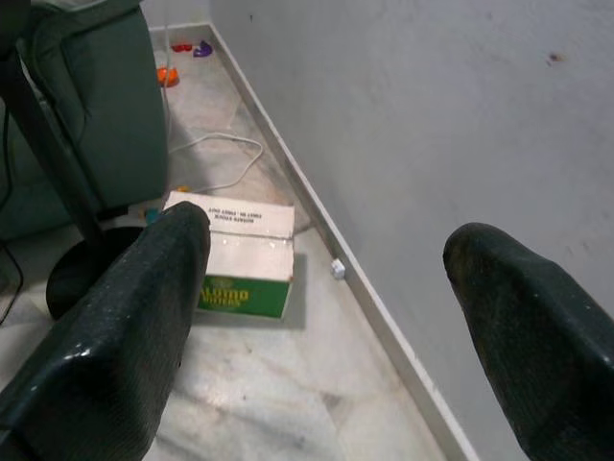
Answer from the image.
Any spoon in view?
no
